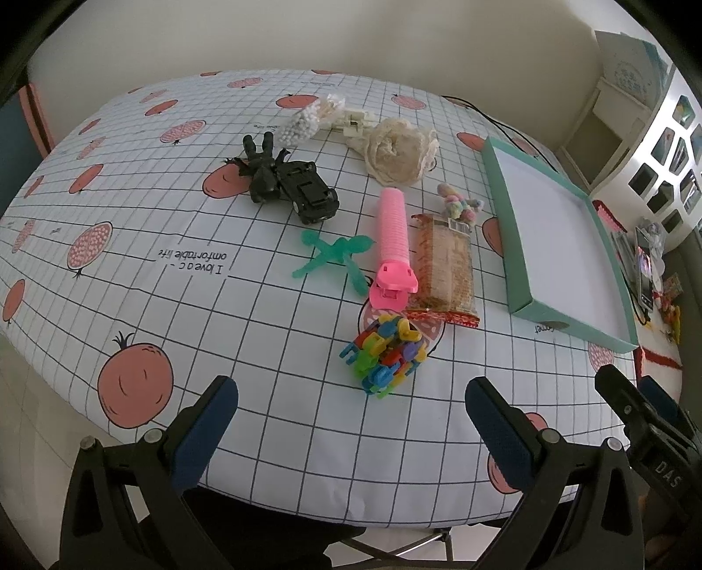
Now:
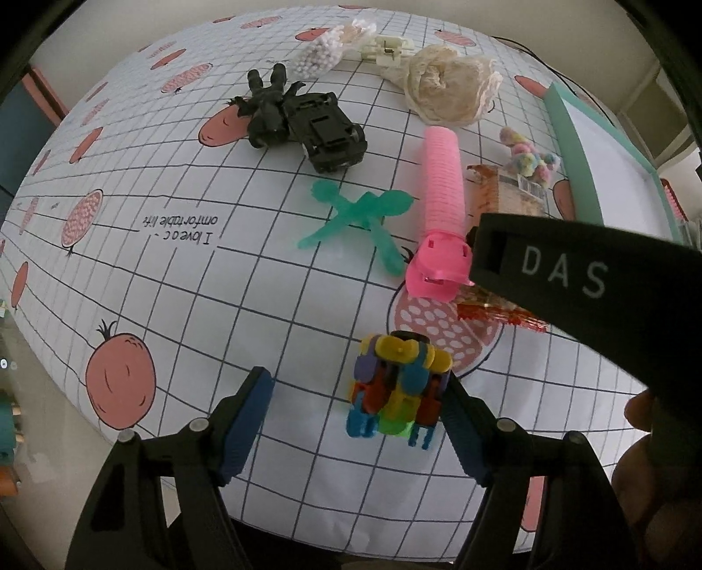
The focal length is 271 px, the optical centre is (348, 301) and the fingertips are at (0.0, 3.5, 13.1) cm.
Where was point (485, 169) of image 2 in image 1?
[424, 217]
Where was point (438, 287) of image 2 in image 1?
[392, 301]
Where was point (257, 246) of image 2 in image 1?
[260, 276]
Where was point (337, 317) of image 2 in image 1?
[322, 325]
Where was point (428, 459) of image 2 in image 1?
[402, 426]
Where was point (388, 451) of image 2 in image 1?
[368, 421]
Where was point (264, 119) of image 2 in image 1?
[264, 182]
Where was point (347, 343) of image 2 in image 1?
[330, 342]
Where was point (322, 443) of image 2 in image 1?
[318, 418]
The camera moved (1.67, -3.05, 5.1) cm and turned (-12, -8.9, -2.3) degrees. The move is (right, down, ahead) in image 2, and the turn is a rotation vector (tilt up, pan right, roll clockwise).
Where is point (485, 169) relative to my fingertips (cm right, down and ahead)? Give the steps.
Match in image 1: (424, 217)
Lens distortion: too large to triangulate
Depth ≈ 13.3 cm
Right of the camera ≈ 8.2 cm
Down from the camera ≈ -7.9 cm
From the fingertips = (right, down, depth) − fingertips = (8.2, -7.9, 13.3) − (0.0, 3.5, 13.1) = (8.2, -11.4, 0.2) cm
Would the fingertips close on that exact spot? no
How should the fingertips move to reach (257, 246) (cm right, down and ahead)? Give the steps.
Match in image 1: (260, 276)
Lens distortion: small
Corrected for the turn = (260, 276) rotated by (12, 8.9, 2.3) degrees = (304, 216)
Parallax in x = 304 − 257 = 47 px
Pixels from centre = 304 − 348 = -44 px
Depth = (focal length × move right − pixels from centre × move ahead) / parallax = (271 × 1.67 − (-44) × 5.1) / 47 = (452.57 − (-224.4)) / 47 = 676.97 / 47 = 14.4 cm
Right of the camera ≈ -5.1 cm
Down from the camera ≈ -3.1 cm
From the fingertips = (right, down, depth) − fingertips = (-5.1, -3.1, 14.4) − (0.0, 3.5, 13.1) = (-5.1, -6.6, 1.3) cm
Would the fingertips close on that exact spot? no
